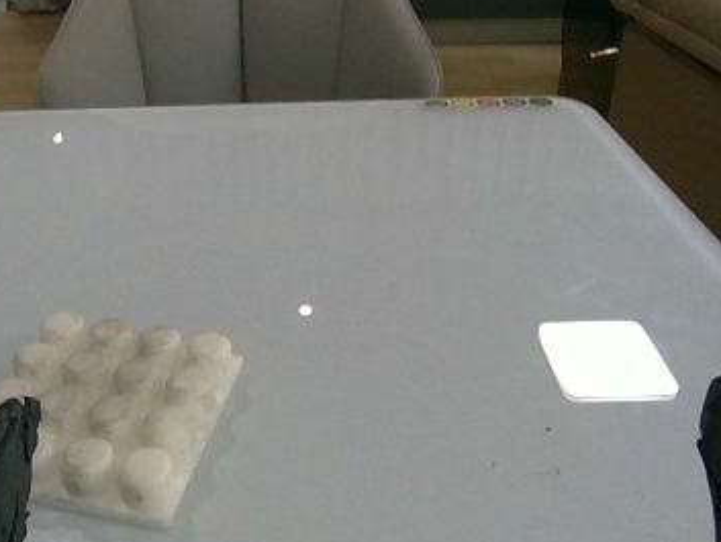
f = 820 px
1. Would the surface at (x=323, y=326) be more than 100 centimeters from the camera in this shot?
No.
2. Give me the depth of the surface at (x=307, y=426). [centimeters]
Estimated at 47.1 centimeters.
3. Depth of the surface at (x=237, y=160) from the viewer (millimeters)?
It's about 758 millimeters away.
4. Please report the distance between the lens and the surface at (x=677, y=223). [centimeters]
It's roughly 68.8 centimeters from the lens.
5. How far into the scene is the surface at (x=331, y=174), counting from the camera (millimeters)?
I'd estimate 740 millimeters.
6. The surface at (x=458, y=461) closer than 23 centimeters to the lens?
No.
